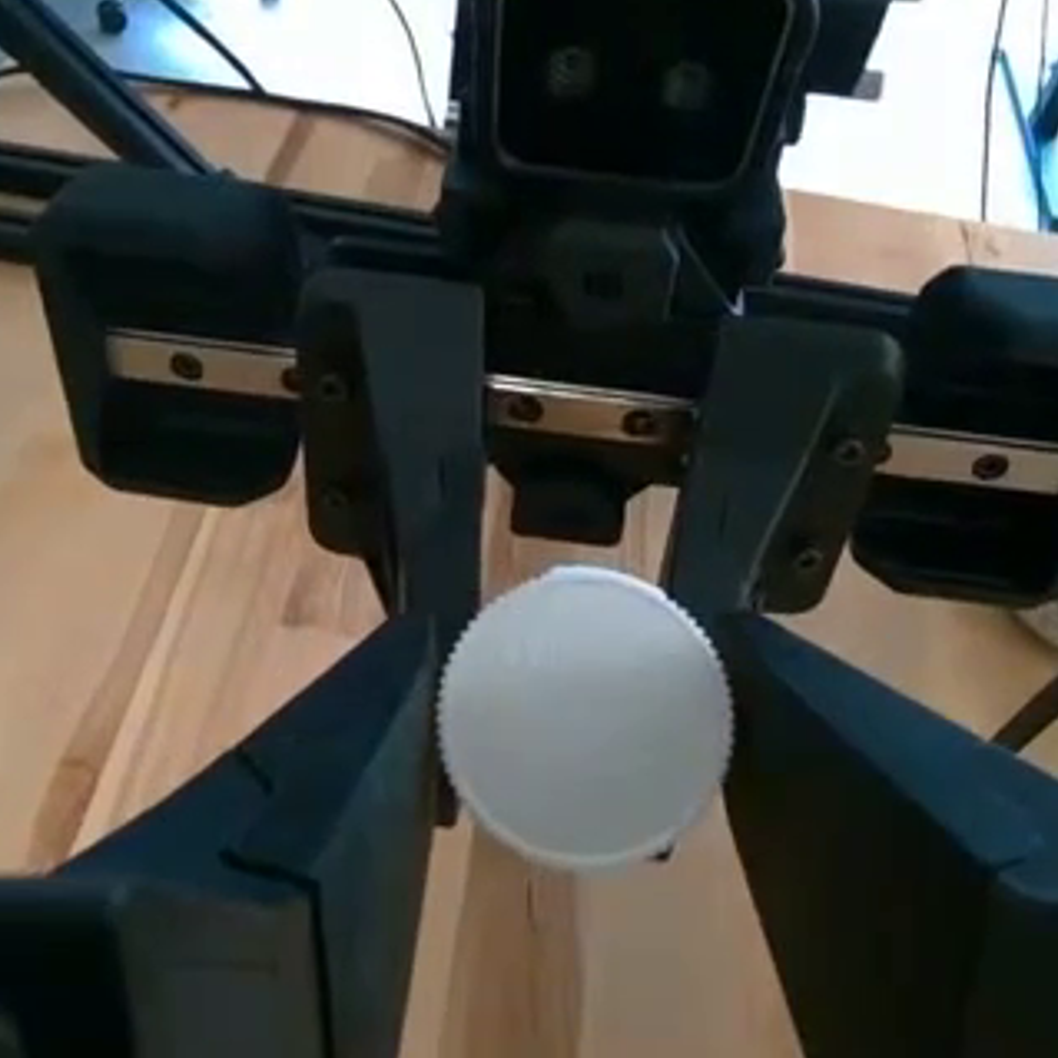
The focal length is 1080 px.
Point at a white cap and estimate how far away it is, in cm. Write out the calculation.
Location: (582, 684)
Edge pixels: (479, 615), (687, 823)
Span in pixels = √((687 - 479)² + (823 - 615)²) = 294 px
Physical span ≈ 2.5 cm
Depth = focal length × physical span / span in pixels = 1080 × 2.5 / 294 = 9.2 cm
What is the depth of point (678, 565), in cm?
14.9
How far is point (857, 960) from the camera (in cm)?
7.4
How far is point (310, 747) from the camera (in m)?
0.07
